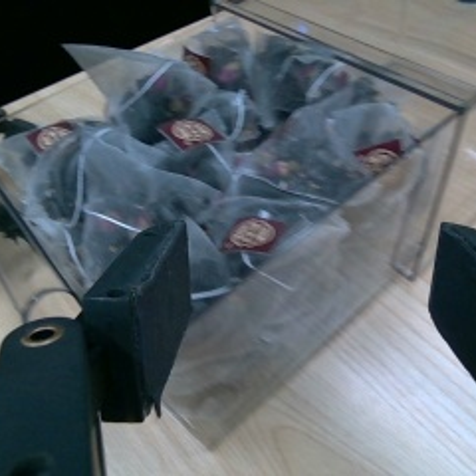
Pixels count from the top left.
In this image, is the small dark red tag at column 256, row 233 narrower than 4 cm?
yes
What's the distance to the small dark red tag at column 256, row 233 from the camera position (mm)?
Approximately 152 mm.
